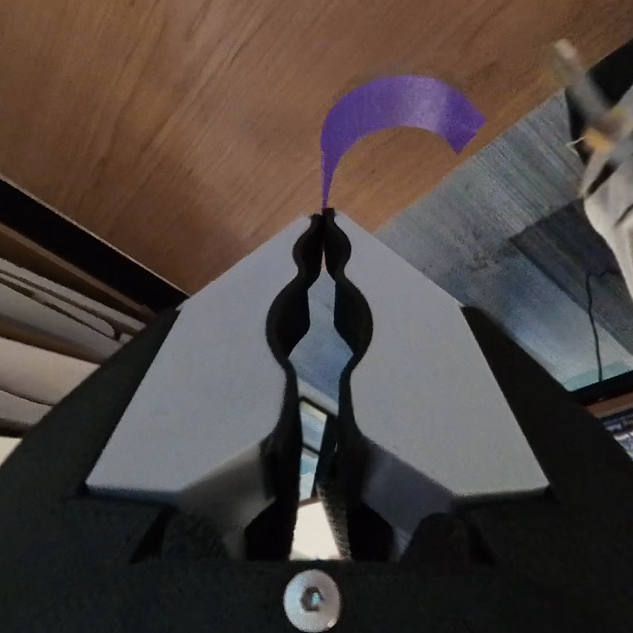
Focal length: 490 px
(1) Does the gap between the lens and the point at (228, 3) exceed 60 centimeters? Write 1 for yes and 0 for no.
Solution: 0
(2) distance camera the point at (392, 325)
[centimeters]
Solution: about 9.3 centimeters
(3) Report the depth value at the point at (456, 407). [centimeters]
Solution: about 7.7 centimeters
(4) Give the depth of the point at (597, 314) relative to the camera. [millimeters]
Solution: about 2058 millimeters
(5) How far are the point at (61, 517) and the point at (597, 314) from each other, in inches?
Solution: about 92.3 inches
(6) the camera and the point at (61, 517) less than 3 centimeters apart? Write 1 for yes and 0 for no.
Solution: 0
